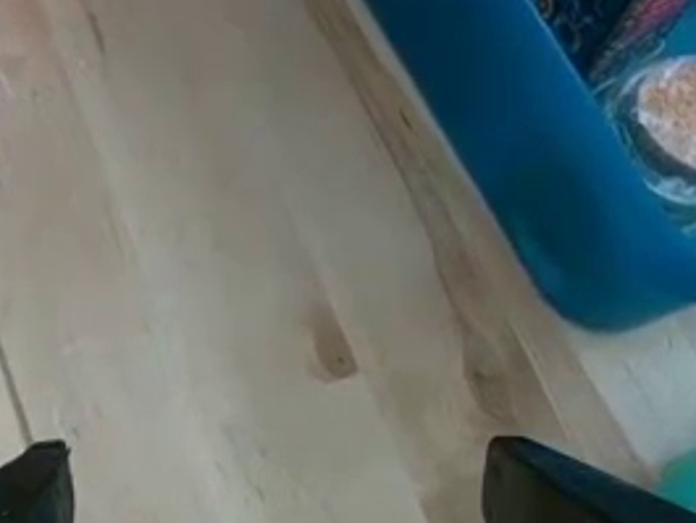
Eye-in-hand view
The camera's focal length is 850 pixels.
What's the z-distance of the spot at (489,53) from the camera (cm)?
Approximately 21.8 cm.

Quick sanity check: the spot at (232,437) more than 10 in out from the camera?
Nope

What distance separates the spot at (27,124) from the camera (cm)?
24.0 cm, roughly.

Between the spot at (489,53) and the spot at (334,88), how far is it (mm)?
58 mm or so.

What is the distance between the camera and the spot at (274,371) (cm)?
Its depth is about 22.4 cm.

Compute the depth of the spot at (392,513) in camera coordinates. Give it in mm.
Estimated at 214 mm.

